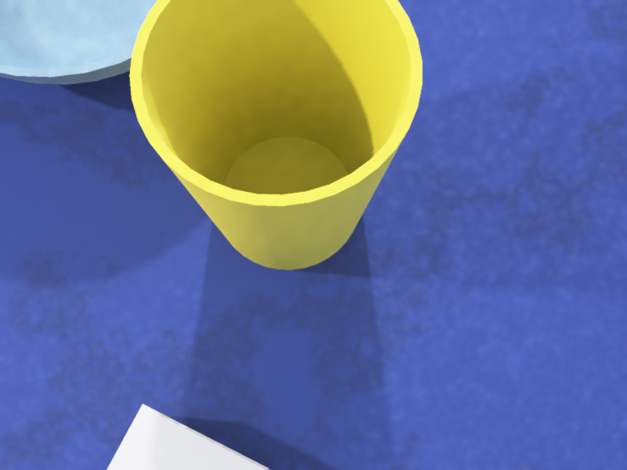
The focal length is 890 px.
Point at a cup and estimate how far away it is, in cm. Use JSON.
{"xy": [277, 113], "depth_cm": 32.4}
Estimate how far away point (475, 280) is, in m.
0.326
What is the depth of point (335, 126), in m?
0.320
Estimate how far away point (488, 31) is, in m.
0.358
